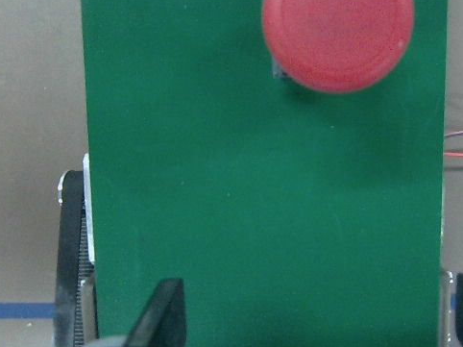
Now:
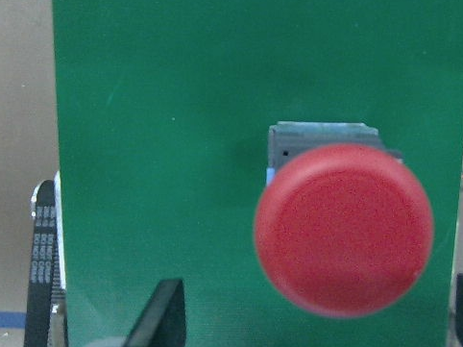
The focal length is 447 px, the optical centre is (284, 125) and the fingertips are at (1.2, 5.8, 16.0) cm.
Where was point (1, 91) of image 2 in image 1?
[25, 94]
